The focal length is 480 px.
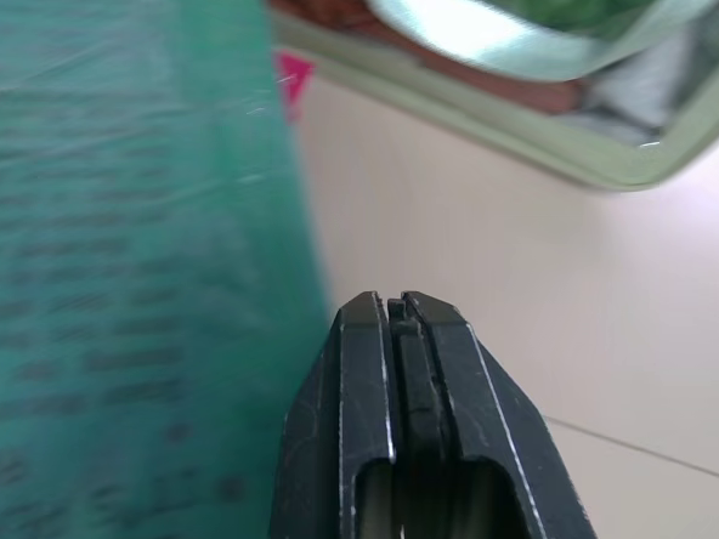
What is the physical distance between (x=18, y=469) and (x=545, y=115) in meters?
0.235

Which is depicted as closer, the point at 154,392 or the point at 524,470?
the point at 524,470

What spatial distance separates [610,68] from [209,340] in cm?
21.3

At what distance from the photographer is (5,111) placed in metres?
0.113

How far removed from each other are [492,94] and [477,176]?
4.5cm

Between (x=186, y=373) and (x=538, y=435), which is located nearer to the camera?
(x=538, y=435)

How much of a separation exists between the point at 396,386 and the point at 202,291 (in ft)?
0.174

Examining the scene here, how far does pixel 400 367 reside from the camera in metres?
0.070

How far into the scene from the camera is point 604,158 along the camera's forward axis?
0.769 feet

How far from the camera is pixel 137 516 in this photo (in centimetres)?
7.4

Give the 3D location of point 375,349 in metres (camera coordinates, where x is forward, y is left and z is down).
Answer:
(0.071, -0.002, 0.012)

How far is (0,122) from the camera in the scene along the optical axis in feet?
0.365

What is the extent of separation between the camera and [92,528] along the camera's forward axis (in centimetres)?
7.3

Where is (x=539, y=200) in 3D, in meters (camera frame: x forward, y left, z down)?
(0.212, -0.080, -0.030)

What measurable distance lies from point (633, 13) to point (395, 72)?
0.328 ft

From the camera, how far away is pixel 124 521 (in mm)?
74

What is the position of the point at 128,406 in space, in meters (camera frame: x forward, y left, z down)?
(0.082, 0.041, 0.024)

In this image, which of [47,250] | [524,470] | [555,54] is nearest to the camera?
[524,470]

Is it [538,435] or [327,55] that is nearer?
[538,435]

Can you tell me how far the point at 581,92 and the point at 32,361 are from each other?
9.07 inches

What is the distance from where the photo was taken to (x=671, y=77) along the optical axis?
210mm

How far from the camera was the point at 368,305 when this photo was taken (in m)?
0.085

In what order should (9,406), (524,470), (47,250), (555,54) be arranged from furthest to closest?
1. (555,54)
2. (47,250)
3. (9,406)
4. (524,470)
